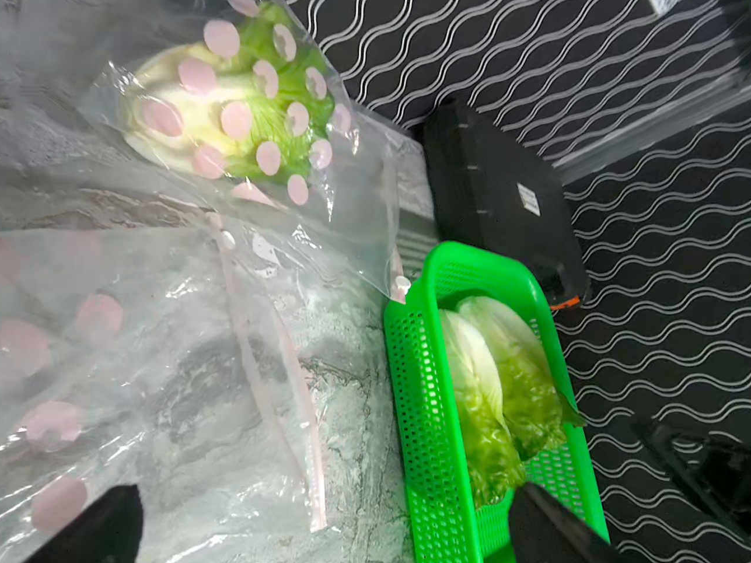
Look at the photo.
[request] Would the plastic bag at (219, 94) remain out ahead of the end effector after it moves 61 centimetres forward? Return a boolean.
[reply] false
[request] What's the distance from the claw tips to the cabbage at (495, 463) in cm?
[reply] ~31.5 centimetres
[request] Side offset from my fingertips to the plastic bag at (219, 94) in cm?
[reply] 8.1 centimetres to the left
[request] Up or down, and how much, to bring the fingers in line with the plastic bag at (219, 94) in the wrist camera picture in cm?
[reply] 7.7 centimetres up
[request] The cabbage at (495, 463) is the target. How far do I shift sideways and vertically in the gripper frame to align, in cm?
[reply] 15.0 centimetres to the right, then 20.5 centimetres down
